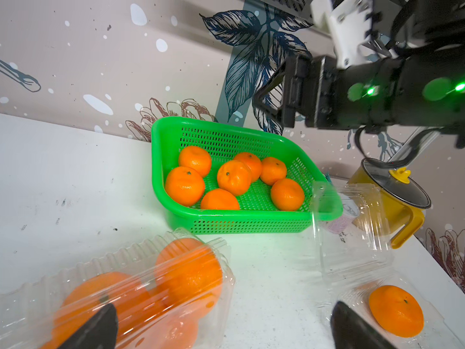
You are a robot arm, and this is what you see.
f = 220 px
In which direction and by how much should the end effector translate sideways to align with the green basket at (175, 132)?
Something like 10.3 cm to the left.
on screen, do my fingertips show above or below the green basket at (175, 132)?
The fingertips appear below the green basket at (175, 132) in the picture.
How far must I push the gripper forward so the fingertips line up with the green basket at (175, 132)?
About 42.1 cm.
